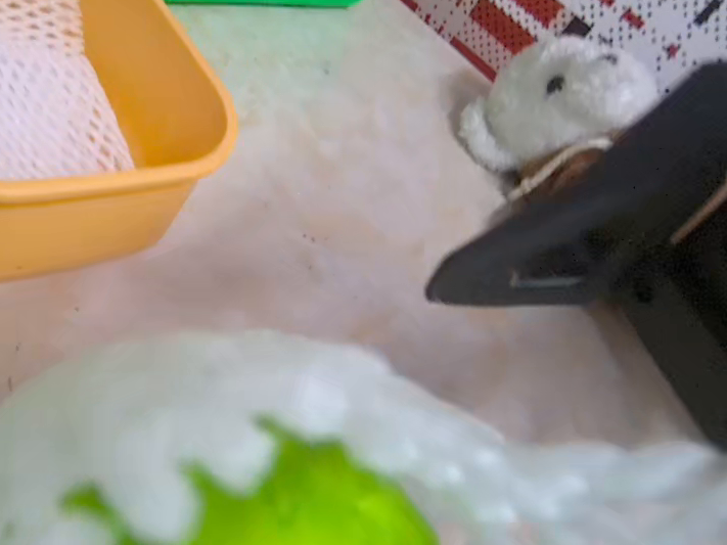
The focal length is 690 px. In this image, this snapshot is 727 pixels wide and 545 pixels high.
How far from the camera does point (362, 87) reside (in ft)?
1.778

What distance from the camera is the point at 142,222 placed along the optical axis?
272 mm

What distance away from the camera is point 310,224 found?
0.398 m

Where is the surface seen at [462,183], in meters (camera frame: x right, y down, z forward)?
(0.064, -0.059, 0.530)

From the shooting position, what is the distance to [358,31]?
1.974 ft

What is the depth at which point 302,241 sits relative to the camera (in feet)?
1.258

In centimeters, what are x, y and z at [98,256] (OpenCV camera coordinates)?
(-11.2, -0.7, 27.5)

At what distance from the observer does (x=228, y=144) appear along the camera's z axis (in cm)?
28.3

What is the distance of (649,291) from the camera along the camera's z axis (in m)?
0.222

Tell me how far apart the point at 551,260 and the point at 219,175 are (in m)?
0.227

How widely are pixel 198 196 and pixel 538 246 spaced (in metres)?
0.229

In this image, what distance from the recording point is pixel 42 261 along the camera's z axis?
25.0cm

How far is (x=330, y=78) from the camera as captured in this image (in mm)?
523

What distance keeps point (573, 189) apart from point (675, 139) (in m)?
0.024

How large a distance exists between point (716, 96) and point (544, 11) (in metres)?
0.567

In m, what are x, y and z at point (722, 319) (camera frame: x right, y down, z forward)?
(0.089, 0.012, 0.209)
